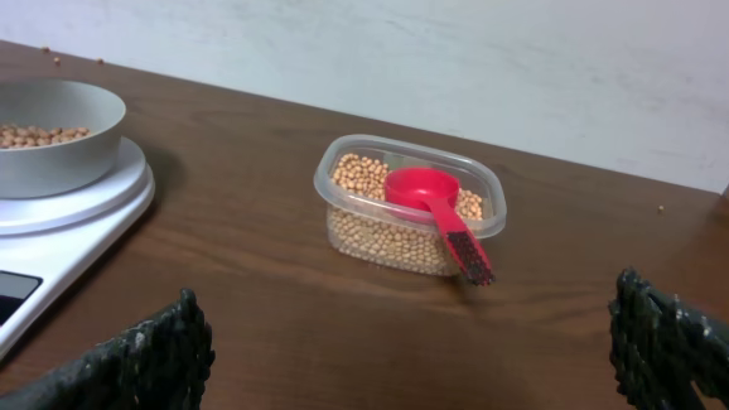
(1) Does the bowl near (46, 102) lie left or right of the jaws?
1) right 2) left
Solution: 2) left
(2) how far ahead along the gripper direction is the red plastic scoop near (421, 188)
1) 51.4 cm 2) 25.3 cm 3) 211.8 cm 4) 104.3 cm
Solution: 2) 25.3 cm
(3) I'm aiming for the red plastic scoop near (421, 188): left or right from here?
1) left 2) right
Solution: 2) right
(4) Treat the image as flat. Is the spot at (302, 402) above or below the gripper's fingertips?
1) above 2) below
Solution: 2) below
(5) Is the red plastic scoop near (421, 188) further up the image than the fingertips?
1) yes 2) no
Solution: 1) yes
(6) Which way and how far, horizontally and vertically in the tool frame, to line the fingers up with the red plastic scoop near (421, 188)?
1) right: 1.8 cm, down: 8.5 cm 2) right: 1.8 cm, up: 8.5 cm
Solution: 1) right: 1.8 cm, down: 8.5 cm
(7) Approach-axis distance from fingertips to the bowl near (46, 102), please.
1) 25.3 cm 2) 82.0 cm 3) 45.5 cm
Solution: 1) 25.3 cm
